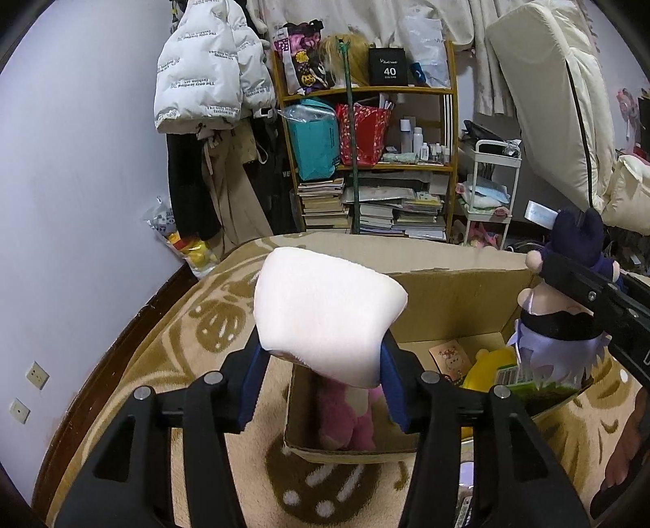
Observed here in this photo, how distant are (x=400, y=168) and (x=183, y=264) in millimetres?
1125

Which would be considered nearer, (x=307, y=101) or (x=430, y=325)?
(x=430, y=325)

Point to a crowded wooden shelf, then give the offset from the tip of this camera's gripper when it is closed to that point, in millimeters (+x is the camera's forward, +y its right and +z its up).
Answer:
(406, 167), offset (778, 339, 425)

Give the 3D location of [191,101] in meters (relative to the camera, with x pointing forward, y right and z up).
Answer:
(0.521, -0.365, 0.459)

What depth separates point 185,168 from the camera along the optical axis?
0.81m

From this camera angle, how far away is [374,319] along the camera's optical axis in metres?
0.10

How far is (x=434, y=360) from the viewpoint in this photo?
25.1 cm

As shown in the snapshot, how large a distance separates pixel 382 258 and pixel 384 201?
67.4 cm

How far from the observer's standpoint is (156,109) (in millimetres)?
501

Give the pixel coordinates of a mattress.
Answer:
(548,101)

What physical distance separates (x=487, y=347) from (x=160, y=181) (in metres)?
1.26

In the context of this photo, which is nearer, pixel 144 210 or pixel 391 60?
pixel 391 60

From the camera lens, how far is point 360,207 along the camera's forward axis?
1055 mm

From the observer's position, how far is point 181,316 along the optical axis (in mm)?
371

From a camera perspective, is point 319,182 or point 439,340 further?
point 319,182

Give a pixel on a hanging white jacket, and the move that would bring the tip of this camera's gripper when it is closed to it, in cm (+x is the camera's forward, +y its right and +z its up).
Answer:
[203, 72], offset (38.6, -35.0, 60.5)

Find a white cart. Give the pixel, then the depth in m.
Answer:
[491,182], 0.846 m

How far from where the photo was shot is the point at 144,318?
938mm

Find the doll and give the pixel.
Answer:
(556, 316)

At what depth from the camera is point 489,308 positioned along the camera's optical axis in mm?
231

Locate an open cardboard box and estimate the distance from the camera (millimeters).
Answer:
(455, 300), 225 millimeters

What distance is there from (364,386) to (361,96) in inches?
39.64

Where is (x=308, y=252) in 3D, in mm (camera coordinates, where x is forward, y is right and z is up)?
(117, -6, 6)
